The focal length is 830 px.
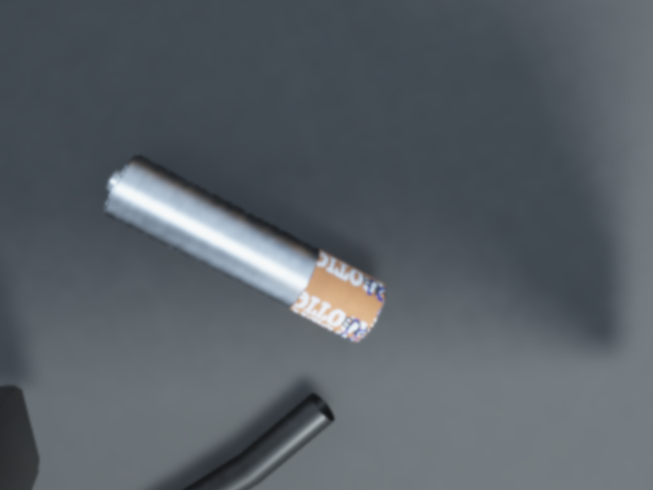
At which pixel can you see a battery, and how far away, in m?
(243, 248), 0.126 m

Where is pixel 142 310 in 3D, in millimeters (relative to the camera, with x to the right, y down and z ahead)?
(-30, 11, 139)

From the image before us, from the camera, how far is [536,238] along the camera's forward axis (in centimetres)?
13.7

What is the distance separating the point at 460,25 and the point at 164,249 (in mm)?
59

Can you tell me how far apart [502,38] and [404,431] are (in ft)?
0.226

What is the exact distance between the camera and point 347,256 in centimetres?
13.7

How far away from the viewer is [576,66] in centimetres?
12.9

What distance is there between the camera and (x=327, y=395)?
0.144 m

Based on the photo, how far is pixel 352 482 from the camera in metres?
0.149

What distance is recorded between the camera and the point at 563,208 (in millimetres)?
135

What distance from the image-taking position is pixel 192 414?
14.4cm

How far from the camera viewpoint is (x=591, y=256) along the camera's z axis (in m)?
0.138

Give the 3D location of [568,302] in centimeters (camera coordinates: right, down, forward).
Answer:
(4.1, 1.0, 14.0)
